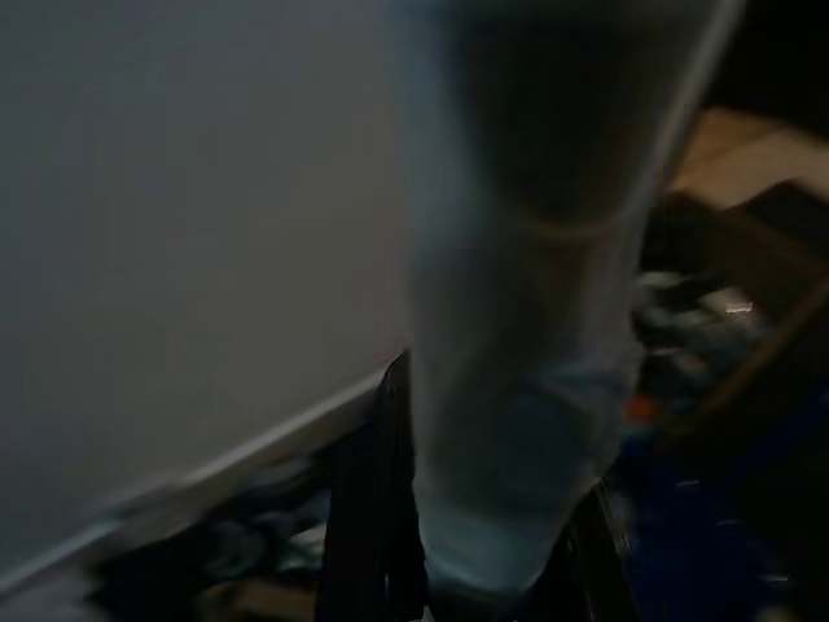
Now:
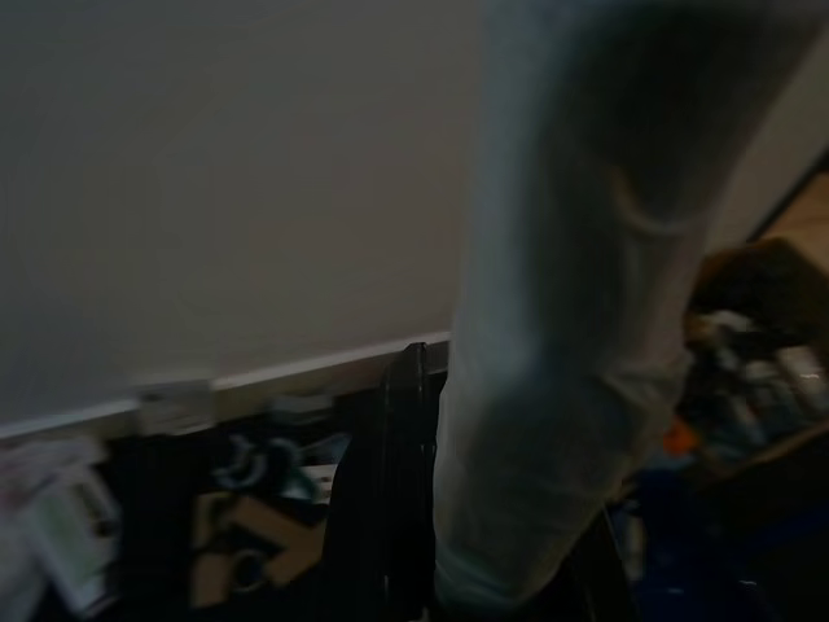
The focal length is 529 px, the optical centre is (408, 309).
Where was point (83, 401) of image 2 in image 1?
[59, 539]
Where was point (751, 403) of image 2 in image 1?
[693, 350]
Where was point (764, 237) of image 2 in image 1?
[668, 191]
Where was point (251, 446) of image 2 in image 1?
[240, 528]
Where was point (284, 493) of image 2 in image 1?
[281, 566]
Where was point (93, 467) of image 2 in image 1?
[89, 598]
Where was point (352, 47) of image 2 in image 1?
[222, 157]
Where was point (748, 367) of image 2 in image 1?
[679, 318]
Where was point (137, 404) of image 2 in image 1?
[114, 525]
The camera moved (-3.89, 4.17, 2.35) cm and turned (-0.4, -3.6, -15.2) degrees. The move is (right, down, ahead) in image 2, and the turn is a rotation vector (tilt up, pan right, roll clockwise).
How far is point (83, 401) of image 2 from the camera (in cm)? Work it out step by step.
Match in image 1: (59, 539)
Lens distortion: small
Corrected for the turn = (59, 539) rotated by (0.4, 3.6, 15.2) degrees = (61, 435)
Disparity in y = 435 − 401 = 34 px
Pixels from centre = 435 − 309 = 126 px
Depth = (focal length × move down − pixels from centre × move ahead) ÷ disparity = (529 × 4.17 − 126 × 2.35) ÷ 34 = (2205.93 − 296.1) ÷ 34 = 1909.83 ÷ 34 = 56.2 cm
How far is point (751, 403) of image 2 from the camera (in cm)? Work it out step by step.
Match in image 1: (693, 350)
Lens distortion: too large to triangulate
Depth ≈ 72.7 cm
